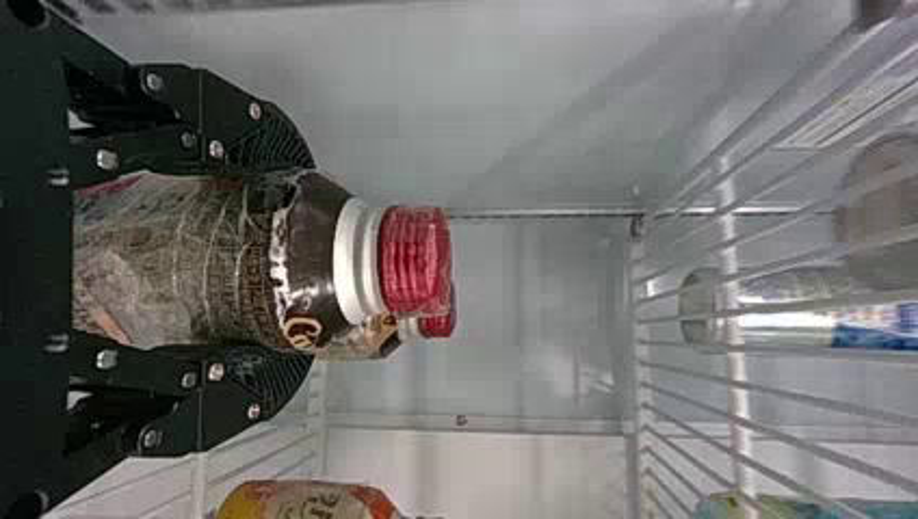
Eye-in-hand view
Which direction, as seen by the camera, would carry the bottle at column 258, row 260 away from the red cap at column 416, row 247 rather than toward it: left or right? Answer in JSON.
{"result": "left"}
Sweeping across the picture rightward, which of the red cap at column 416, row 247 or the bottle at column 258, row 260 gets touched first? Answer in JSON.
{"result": "the bottle"}
